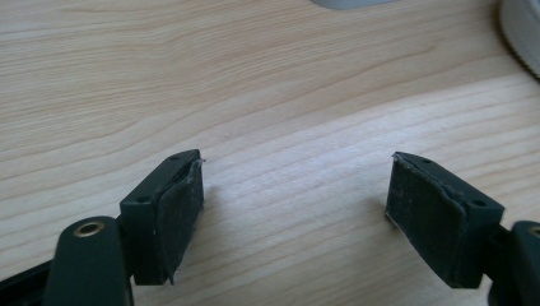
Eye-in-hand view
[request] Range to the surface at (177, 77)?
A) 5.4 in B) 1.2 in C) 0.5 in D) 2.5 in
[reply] A) 5.4 in
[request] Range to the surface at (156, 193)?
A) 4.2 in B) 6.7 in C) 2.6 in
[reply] C) 2.6 in
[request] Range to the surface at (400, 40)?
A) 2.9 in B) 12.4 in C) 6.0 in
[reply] C) 6.0 in
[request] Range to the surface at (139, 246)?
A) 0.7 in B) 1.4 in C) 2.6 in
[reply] C) 2.6 in
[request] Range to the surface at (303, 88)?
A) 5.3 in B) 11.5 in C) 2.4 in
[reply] A) 5.3 in
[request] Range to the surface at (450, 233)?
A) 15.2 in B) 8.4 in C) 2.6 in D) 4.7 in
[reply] C) 2.6 in
